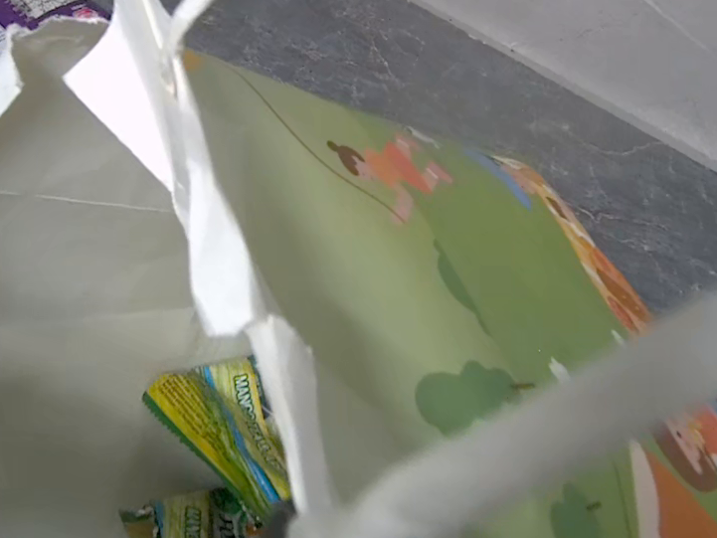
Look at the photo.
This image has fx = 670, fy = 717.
Query: For the log: distance between the surface at (248,531) and the surface at (713,18)?
Result: Roughly 44.9 centimeters
Query: Taking depth into account, what's the distance between the surface at (683,126) and the surface at (556,126)?
Result: Roughly 11.2 centimeters
Query: Estimate how far from the lens the surface at (653,83) is.
Result: Roughly 52.9 centimeters
